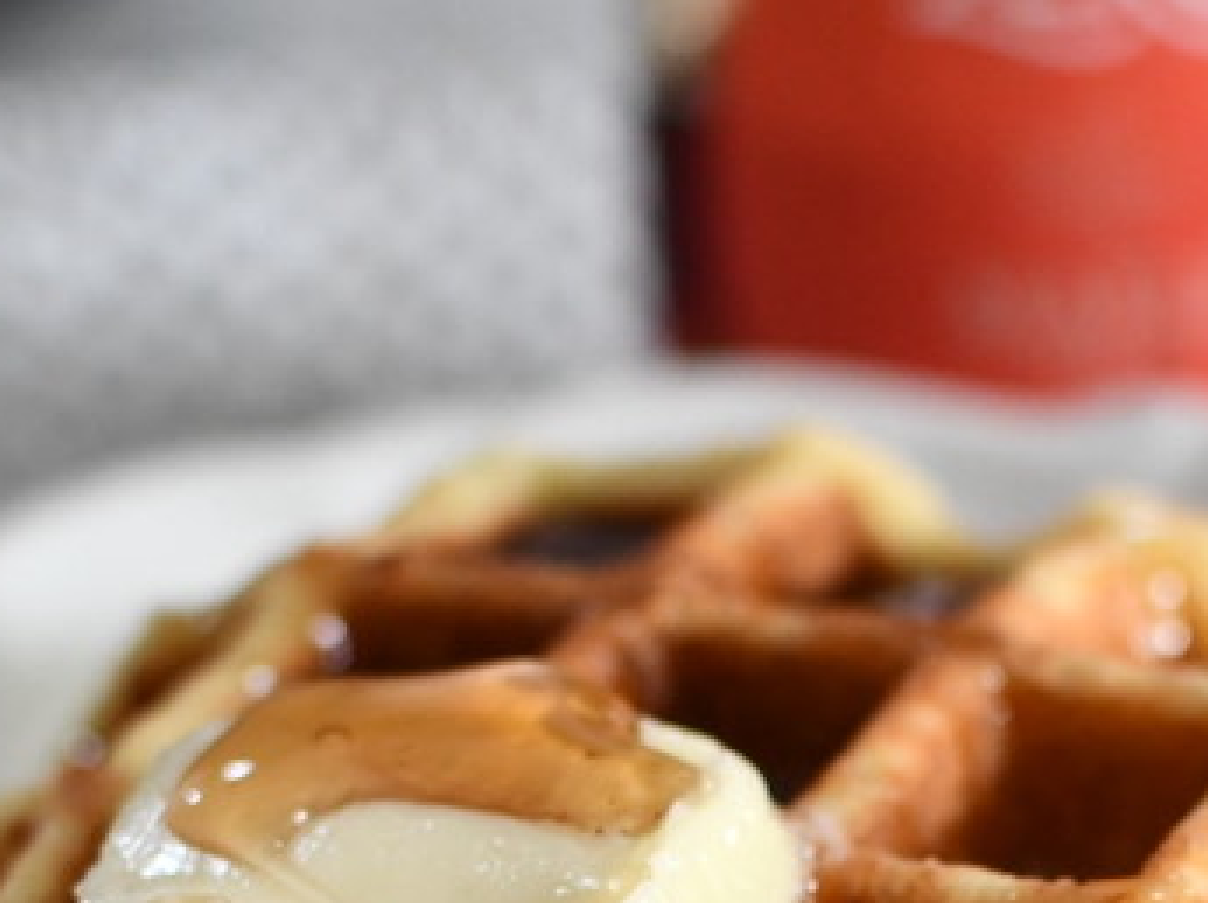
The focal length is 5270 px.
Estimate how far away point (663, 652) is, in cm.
31.0
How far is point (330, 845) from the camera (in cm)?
26.7
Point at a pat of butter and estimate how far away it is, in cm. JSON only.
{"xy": [442, 883], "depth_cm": 26.6}
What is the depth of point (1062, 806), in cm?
30.7
